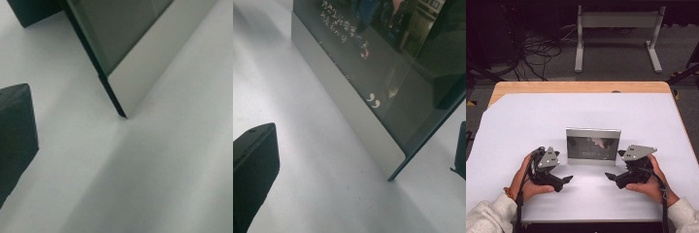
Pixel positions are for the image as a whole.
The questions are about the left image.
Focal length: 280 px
[request] Using depth, how far is pixel x=2, y=29 from pixel x=113, y=30? I need it in cm. A rough figure will do. Reply in plain English.
[reply] approx 10 cm
[request] between pixel x=2, y=29 and pixel x=177, y=166 which is further from camera
Reply in plain English.
[reply] I think pixel x=2, y=29.
[request] From this vantage point, how far off is pixel x=113, y=30? I need it in cm. A rough figure will do. Reply in plain English.
[reply] I'd say 11 cm.
